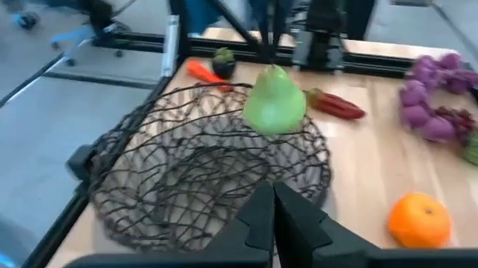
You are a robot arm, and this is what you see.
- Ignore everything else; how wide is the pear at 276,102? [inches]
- 2.7 in wide.
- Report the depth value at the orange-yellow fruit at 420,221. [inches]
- 13.9 in.
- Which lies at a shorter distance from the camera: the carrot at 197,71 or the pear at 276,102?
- The pear sits closer.
